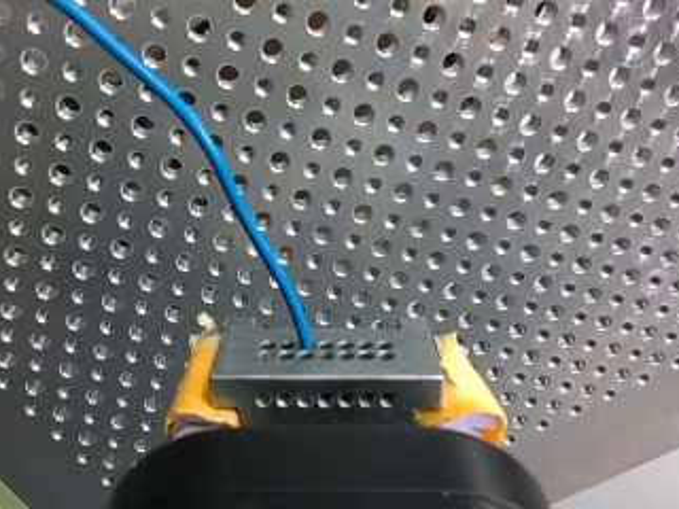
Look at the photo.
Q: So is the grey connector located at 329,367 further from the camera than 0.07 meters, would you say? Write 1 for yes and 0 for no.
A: 1
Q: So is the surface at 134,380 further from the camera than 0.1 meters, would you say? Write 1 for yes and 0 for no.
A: 1
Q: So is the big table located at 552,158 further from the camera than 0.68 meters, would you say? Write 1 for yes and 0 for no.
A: 0
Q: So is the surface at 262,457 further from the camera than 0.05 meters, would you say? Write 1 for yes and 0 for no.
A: 1
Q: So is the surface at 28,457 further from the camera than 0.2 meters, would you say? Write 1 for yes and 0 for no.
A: 1
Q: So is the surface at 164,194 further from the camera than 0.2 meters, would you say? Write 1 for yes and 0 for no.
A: 1
